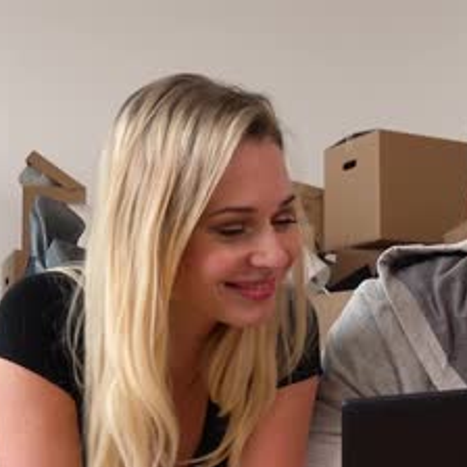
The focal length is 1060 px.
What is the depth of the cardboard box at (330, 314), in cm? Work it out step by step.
Endpoints: (349, 290), (320, 341)
Actual span ~ 16.9 cm
Apparent span = sqrt((349 - 320)**2 + (341 - 290)**2) = 59 px
Distance from the camera = focal length * actual span / apparent span = 1060 * 16.9 / 59 = 303.6 cm
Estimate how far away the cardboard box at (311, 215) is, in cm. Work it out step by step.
Endpoints: (297, 181), (321, 249)
Actual span ~ 25.8 cm
Apparent span = sqrt((321 - 297)**2 + (249 - 181)**2) = 72 px
Distance from the camera = focal length * actual span / apparent span = 1060 * 25.8 / 72 = 379.8 cm
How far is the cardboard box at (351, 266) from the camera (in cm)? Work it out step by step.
Endpoints: (329, 269), (382, 252)
Actual span ~ 18.6 cm
Apparent span = sqrt((382 - 329)**2 + (269 - 252)**2) = 56 px
Distance from the camera = focal length * actual span / apparent span = 1060 * 18.6 / 56 = 352.1 cm
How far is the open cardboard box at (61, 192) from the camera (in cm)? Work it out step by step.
Endpoints: (28, 153), (28, 257)
Actual span ~ 38.9 cm
Apparent span = 257 - 153 = 104 px
Distance from the camera = focal length * actual span / apparent span = 1060 * 38.9 / 104 = 396.5 cm
